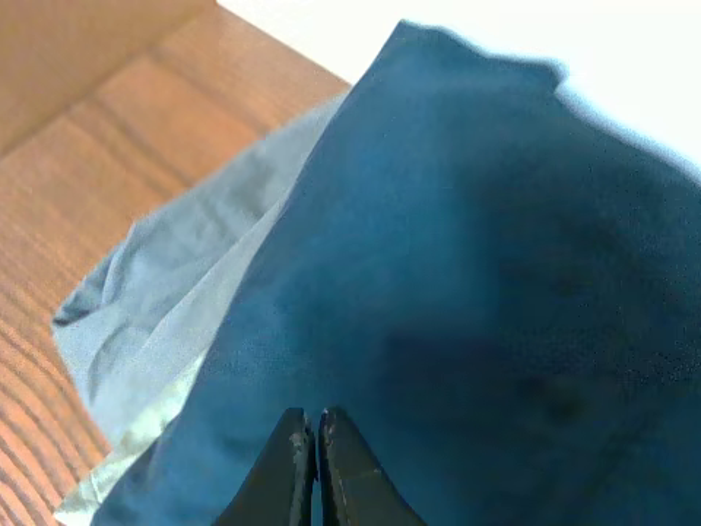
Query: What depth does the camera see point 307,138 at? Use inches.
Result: 11.1 in
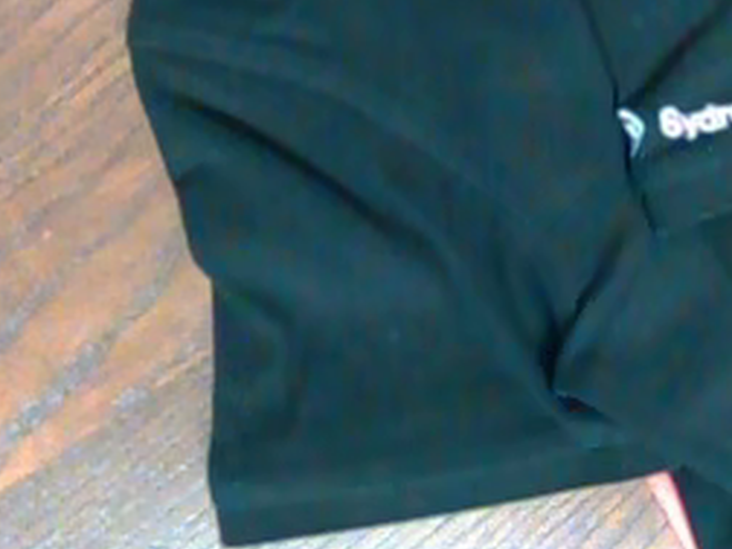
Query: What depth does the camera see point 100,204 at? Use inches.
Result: 12.2 in
